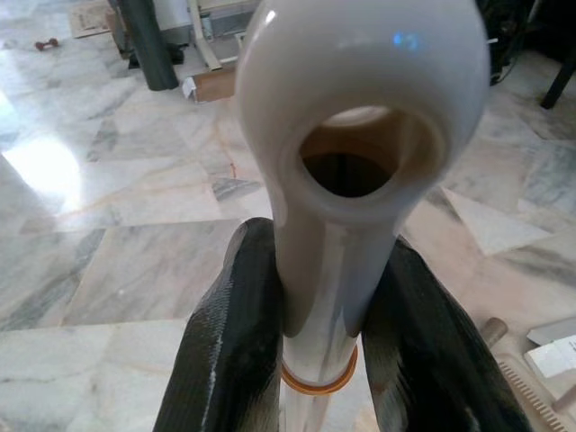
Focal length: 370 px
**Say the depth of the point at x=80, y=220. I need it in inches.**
Approximately 43.3 in.

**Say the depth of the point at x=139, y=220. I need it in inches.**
Approximately 42.9 in.

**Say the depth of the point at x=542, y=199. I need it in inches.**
Approximately 42.9 in.

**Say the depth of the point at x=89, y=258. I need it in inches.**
Approximately 39.6 in.

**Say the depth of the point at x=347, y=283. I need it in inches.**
Approximately 2.6 in.

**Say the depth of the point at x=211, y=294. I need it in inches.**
Approximately 2.9 in.

